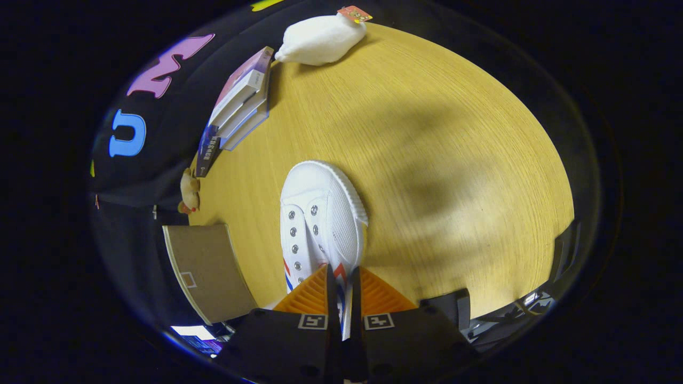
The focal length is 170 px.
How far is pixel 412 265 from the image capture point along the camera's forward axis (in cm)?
15.8

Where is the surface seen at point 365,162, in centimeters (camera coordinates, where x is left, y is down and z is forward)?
(-2.1, -4.6, 18.8)

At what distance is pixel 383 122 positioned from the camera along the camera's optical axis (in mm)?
178

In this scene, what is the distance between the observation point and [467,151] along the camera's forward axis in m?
0.133

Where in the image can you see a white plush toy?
(320, 40)

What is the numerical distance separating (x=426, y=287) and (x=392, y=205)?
110 millimetres

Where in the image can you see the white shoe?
(320,218)

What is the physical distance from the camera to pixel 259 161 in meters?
0.289

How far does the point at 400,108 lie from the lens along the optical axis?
0.168 m

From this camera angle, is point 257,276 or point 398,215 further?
point 257,276

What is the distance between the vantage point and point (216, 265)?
0.910ft

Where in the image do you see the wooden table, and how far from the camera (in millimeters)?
(453,160), 141 millimeters

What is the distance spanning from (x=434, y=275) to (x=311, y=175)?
0.170 meters

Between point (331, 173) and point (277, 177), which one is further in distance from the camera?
point (277, 177)

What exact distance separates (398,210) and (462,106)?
0.151 meters

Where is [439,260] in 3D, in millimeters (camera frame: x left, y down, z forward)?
(-92, 69, 144)

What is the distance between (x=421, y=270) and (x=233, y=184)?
403mm

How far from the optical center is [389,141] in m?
0.174

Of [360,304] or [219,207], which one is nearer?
[360,304]

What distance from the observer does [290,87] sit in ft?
0.885
